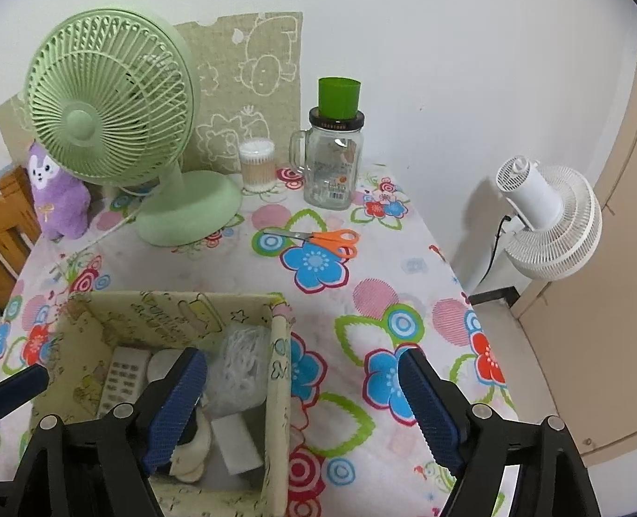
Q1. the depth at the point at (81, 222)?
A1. 36.6 cm

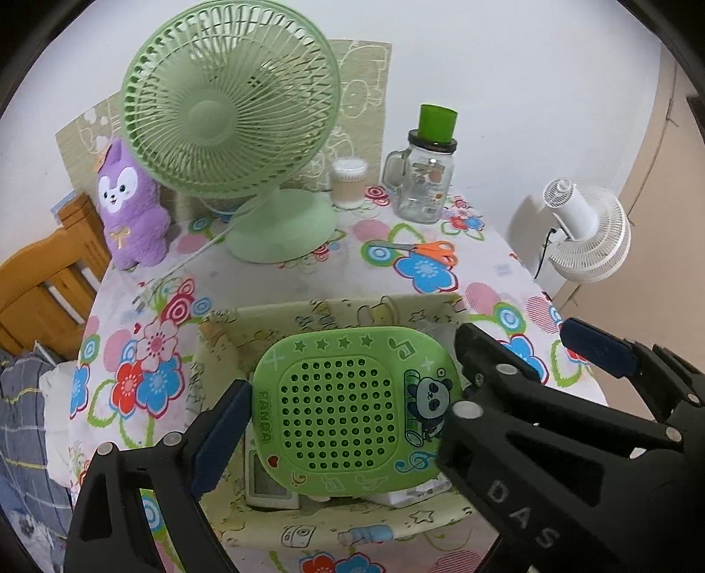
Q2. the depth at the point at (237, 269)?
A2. 34.2 cm

